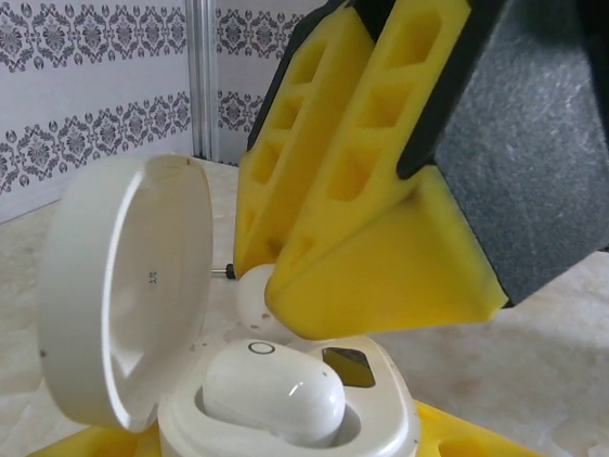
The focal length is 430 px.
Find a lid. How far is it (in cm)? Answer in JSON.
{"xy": [126, 265], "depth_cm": 7.1}
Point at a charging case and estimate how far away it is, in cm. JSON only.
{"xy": [126, 353], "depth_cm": 6.8}
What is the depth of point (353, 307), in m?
0.075
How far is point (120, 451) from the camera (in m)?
0.068
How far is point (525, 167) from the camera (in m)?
0.064
